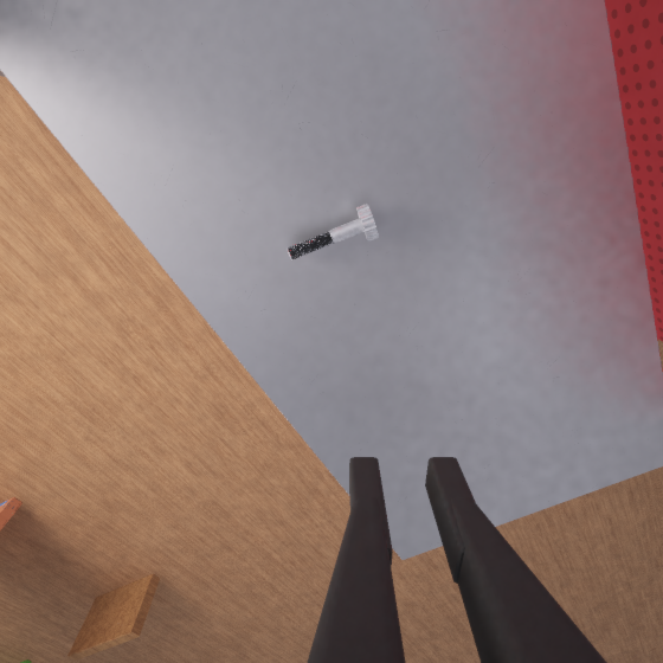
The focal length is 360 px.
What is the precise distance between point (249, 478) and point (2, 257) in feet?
3.64

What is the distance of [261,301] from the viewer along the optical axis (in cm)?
45.3

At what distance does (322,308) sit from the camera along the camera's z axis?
460 mm

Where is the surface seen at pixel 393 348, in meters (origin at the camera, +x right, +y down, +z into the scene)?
(0.084, 0.023, 0.492)

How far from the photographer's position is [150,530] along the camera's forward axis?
63.53 inches

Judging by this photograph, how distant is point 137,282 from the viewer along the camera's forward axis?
1.09 m

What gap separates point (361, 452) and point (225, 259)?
1.183 ft

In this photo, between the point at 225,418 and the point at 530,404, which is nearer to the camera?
the point at 530,404

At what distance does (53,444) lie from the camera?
4.473ft

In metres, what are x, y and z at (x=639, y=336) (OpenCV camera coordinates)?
(0.424, 0.007, 0.498)

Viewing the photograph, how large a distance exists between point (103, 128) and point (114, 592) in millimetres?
2229

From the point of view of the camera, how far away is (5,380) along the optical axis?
1.23 metres

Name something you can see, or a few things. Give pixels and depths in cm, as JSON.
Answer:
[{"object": "bolt", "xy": [339, 233], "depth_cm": 39.2}]

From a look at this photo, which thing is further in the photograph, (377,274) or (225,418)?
(225,418)

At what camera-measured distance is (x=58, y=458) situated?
4.583ft

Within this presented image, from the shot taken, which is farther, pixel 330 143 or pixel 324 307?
pixel 324 307

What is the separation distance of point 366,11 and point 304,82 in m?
0.08

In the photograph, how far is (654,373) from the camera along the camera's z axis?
1.733 ft
